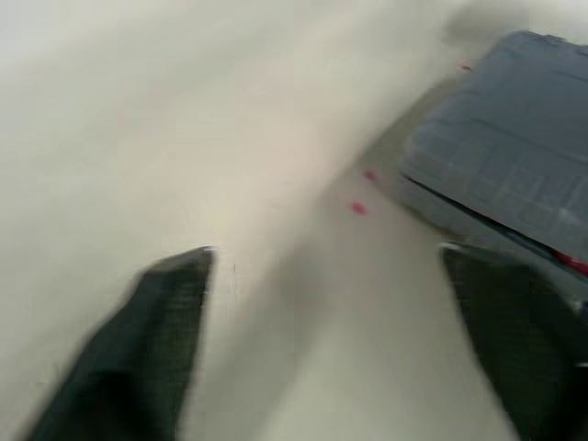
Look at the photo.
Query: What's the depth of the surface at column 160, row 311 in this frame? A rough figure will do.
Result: ~65 millimetres
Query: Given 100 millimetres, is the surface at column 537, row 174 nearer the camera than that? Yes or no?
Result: no
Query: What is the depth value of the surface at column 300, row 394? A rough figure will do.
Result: ~131 millimetres
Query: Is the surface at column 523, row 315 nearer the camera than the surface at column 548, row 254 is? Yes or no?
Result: yes
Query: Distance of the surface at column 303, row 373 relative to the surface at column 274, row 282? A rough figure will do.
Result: ~41 millimetres
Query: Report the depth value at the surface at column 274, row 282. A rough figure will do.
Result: ~161 millimetres
